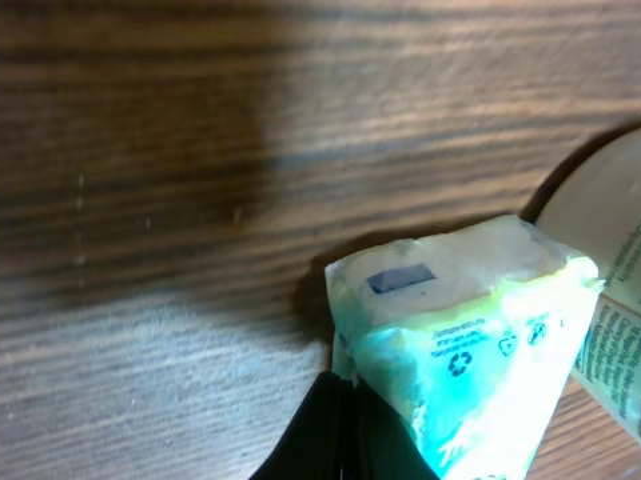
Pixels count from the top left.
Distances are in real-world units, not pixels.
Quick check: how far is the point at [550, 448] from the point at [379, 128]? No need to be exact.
In the real scene, the point at [550, 448] and the point at [379, 128] are separated by 16 centimeters, point to point.
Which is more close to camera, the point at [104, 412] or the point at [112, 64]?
Weighing the point at [104, 412] against the point at [112, 64] for camera distance, the nearer is the point at [112, 64].
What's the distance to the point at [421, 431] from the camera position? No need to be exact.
The scene depth at the point at [421, 431] is 8 centimeters.
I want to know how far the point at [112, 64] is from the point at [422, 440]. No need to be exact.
Going straight from the point at [112, 64] to the point at [422, 440] covers 8 centimeters.
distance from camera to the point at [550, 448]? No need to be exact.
The scene depth at the point at [550, 448] is 17 centimeters.
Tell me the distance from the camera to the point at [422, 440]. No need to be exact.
The camera sees the point at [422, 440] at a depth of 8 centimeters.
